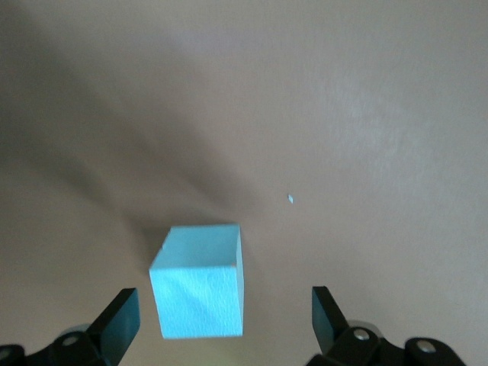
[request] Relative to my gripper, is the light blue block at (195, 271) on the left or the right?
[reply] left
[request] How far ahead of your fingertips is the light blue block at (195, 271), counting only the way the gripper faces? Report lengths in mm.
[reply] 23
